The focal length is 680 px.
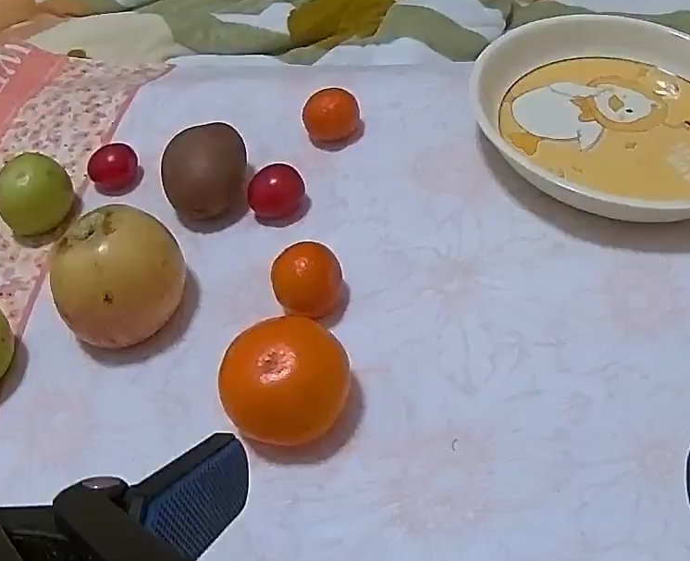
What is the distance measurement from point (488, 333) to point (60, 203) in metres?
0.275

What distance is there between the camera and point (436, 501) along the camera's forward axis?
28.5cm

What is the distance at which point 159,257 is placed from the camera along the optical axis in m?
0.338

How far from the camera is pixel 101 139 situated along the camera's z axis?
0.479 metres

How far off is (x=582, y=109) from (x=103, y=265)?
31.3cm

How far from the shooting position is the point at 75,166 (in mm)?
464

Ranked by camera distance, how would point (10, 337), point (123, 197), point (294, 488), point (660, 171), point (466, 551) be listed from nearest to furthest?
point (466, 551) → point (294, 488) → point (10, 337) → point (660, 171) → point (123, 197)

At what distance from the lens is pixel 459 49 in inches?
30.51

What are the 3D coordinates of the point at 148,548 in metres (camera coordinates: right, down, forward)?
(-0.024, 0.031, 0.074)

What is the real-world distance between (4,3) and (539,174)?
99.2cm

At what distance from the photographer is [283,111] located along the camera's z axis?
470 millimetres

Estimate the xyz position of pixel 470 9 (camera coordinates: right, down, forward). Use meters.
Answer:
(0.151, -0.344, 0.819)

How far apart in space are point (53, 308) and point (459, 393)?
23.9 cm

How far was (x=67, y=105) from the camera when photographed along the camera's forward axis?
1.683ft

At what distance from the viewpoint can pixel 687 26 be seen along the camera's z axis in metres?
0.809

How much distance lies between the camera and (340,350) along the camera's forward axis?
30.3 cm

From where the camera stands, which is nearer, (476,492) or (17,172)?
(476,492)

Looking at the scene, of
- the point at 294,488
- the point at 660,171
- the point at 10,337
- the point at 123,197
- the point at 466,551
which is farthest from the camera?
the point at 123,197

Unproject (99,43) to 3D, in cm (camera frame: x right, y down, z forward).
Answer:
(-34.6, -31.7, 86.8)

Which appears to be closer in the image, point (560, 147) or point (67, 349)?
point (67, 349)

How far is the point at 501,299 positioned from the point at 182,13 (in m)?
0.727

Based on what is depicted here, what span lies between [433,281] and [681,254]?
0.141m

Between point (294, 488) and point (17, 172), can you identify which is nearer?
point (294, 488)
